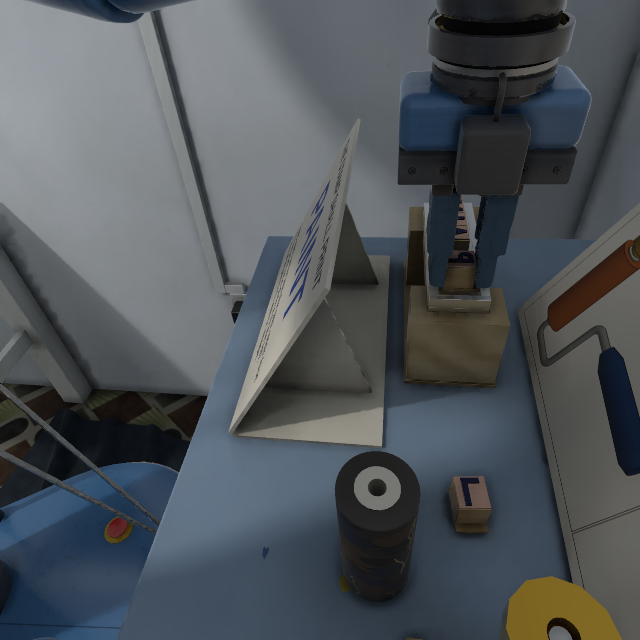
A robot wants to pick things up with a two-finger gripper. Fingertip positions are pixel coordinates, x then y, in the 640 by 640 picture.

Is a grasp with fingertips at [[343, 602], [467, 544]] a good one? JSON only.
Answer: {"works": false, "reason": "slips"}

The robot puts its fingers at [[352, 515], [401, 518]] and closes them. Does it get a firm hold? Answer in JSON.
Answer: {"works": false, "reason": "too_narrow"}

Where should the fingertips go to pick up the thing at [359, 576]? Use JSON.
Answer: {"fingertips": [[317, 512], [438, 521]]}

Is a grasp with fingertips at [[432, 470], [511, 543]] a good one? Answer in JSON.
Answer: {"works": true}

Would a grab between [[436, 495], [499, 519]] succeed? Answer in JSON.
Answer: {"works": true}

